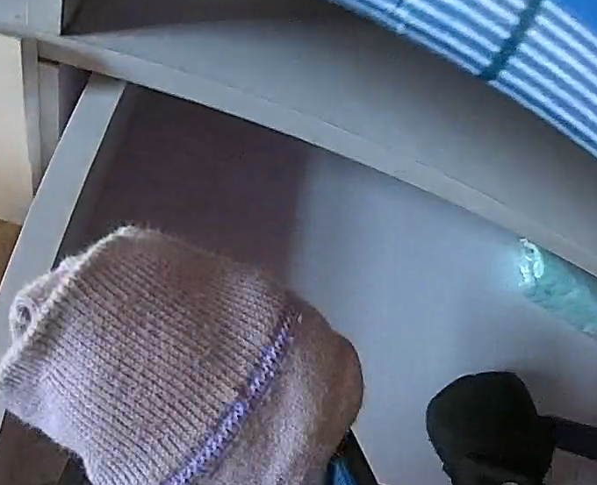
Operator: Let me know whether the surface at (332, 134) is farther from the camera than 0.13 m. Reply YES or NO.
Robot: YES
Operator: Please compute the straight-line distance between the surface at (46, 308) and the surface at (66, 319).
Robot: 0.004 m
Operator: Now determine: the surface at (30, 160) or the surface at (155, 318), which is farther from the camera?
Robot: the surface at (30, 160)
